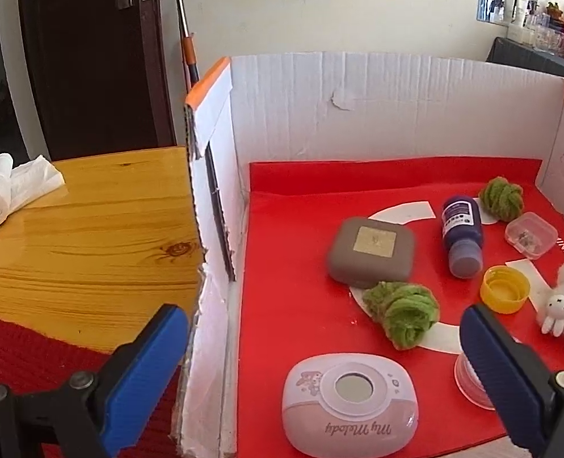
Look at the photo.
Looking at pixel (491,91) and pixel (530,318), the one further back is pixel (491,91).
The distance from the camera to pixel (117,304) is 197 millimetres.
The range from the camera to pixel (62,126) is 1131 millimetres.
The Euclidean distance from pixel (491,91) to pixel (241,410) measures 266 millimetres.
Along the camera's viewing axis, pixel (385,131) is 238 millimetres out.
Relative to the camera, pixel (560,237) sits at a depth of 202 millimetres.
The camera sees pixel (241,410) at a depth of 137 millimetres.
